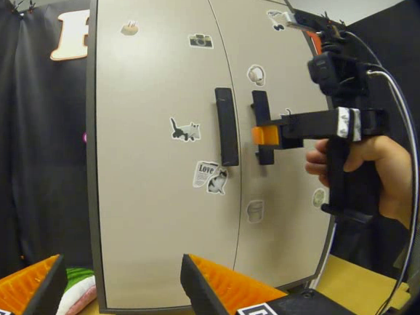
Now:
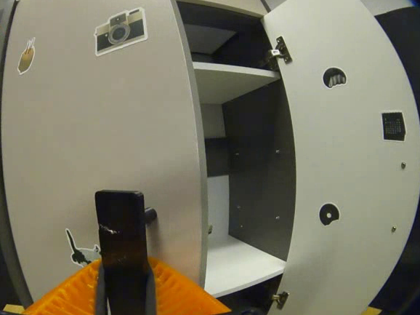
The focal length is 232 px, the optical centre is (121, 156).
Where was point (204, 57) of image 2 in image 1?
hidden
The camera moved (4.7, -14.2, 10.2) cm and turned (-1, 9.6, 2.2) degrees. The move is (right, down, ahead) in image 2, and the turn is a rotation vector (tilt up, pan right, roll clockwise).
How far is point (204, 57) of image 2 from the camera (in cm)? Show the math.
In image 1: hidden, so can't triangulate
Depth: about 56.7 cm
